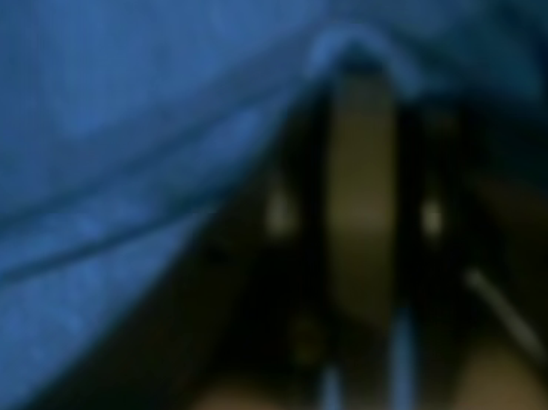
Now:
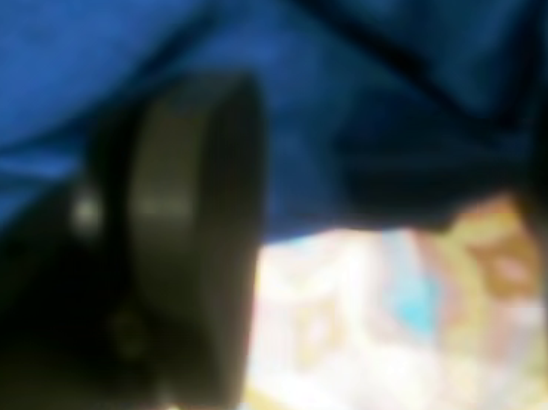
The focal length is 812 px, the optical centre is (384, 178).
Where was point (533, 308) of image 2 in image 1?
out of view
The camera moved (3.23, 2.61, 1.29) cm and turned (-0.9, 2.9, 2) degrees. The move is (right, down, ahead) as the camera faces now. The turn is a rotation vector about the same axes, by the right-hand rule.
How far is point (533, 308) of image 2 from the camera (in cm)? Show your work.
In image 1: out of view, so can't triangulate
Estimated depth ≈ 16.1 cm
